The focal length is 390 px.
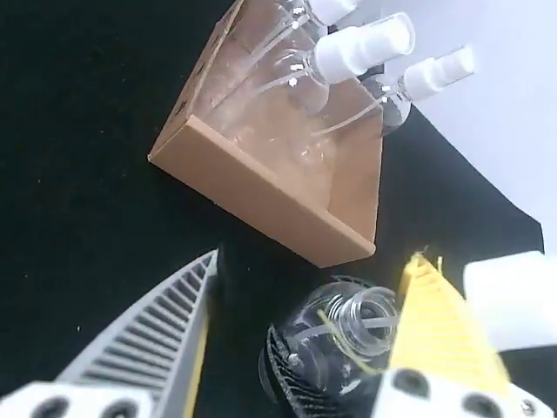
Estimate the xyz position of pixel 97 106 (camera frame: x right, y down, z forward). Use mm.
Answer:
(-102, -58, 236)

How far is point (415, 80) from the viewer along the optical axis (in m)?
0.266

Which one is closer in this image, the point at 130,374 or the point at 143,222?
the point at 130,374

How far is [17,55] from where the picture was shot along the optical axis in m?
0.216

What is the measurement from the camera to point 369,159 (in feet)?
1.130

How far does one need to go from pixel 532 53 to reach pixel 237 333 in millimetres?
594

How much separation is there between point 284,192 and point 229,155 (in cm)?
4.0

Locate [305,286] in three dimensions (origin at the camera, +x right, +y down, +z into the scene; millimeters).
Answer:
(27, 60, 288)

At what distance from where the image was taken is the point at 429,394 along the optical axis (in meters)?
0.074

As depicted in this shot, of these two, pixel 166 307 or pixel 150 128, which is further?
pixel 150 128

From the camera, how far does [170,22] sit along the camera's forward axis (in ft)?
0.981

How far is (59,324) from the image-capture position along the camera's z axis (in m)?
0.184

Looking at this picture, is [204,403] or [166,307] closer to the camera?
[166,307]

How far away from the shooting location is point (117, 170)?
9.01 inches

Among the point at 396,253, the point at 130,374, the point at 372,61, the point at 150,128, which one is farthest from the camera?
the point at 396,253

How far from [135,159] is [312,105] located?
110 millimetres

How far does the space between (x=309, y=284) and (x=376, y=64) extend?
0.162m

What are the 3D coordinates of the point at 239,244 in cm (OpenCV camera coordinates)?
(-2.0, 2.7, 26.4)

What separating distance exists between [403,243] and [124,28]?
0.996 feet

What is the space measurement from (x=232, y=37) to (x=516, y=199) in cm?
67.5

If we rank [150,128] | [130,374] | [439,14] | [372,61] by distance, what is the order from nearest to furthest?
[130,374]
[372,61]
[150,128]
[439,14]

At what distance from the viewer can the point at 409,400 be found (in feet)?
0.240

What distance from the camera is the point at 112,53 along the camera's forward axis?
0.840ft
